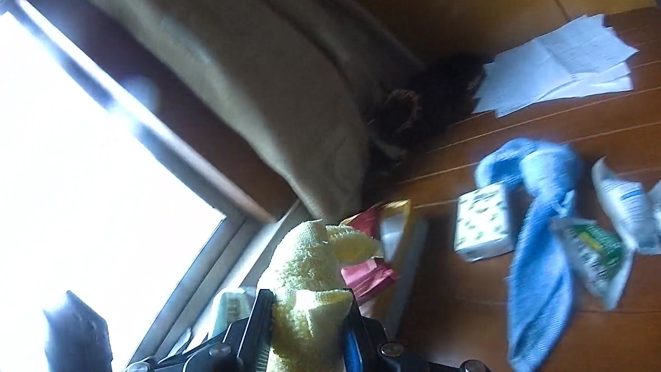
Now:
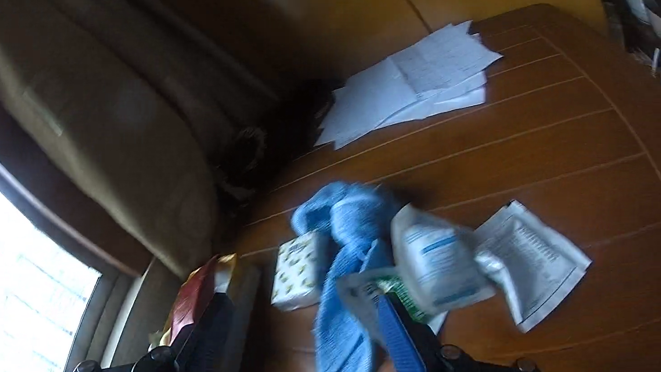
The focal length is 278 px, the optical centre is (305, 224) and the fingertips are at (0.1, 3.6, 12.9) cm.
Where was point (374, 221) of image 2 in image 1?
[569, 172]
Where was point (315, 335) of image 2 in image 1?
[509, 283]
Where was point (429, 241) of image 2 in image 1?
[624, 190]
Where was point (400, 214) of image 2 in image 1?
[597, 166]
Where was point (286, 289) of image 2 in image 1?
[475, 236]
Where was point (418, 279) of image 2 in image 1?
[620, 222]
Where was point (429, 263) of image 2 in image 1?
[627, 208]
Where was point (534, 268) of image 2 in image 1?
out of view
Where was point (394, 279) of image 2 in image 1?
[591, 228]
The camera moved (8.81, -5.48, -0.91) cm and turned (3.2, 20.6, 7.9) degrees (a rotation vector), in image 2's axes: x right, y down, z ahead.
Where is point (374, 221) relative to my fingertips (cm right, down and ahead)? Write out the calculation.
Match in image 1: (569, 172)
Lens distortion: too large to triangulate
Estimated depth ≈ 22.5 cm
Right of the camera ≈ 5.8 cm
Down from the camera ≈ -0.3 cm
Offset = (right, down, depth) - fingertips = (5.8, -0.3, 22.5) - (0.1, 3.6, 12.9) = (5.7, -3.9, 9.6) cm
Would closing now pinch that exact spot? no
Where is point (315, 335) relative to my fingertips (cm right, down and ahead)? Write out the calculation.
Match in image 1: (509, 283)
Lens distortion: too large to triangulate
Estimated depth ≈ 22.7 cm
Right of the camera ≈ 0.9 cm
Down from the camera ≈ 9.6 cm
Offset = (right, down, depth) - fingertips = (0.9, 9.6, 22.7) - (0.1, 3.6, 12.9) = (0.8, 6.0, 9.8) cm
Would closing now pinch that exact spot? no
